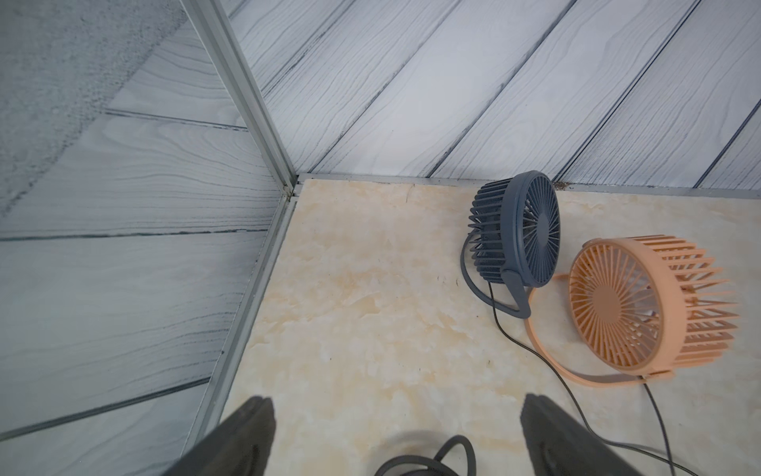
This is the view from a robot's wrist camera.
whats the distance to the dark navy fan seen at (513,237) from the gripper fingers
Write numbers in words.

Twenty-three centimetres.

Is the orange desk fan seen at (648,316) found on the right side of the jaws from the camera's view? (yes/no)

Yes.

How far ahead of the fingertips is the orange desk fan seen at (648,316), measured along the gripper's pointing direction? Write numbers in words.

Twelve centimetres.

